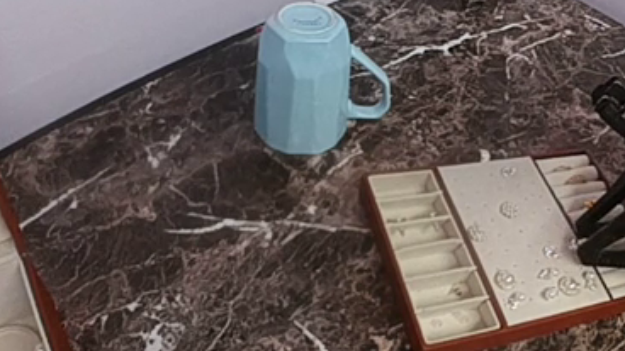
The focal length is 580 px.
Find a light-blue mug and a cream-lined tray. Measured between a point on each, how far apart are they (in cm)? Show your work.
Light-blue mug: pixel (308, 50), depth ≈ 42.5 cm
Cream-lined tray: pixel (478, 236), depth ≈ 42.3 cm
Gap in the image plane ≈ 18.7 cm
Depth gap = 42.5 - 42.3 = 0.2 cm
Total distance = sqrt(gap in the image plane^2 + depth gap^2) = sqrt(18.7^2 + 0.2^2) = 18.7 cm
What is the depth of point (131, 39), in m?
0.519
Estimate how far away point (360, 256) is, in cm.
42.7
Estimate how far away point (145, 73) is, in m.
0.554
